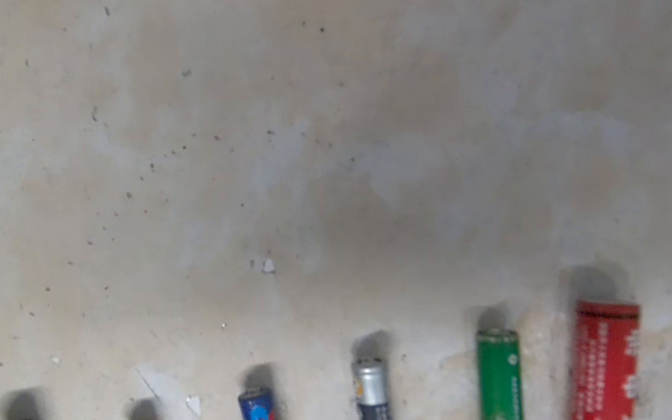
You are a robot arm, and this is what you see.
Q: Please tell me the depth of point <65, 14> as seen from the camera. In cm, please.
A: 15.9
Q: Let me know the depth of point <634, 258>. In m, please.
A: 0.174
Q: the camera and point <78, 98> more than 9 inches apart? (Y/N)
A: N
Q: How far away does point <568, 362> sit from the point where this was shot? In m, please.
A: 0.171
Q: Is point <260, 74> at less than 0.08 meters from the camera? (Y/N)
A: N
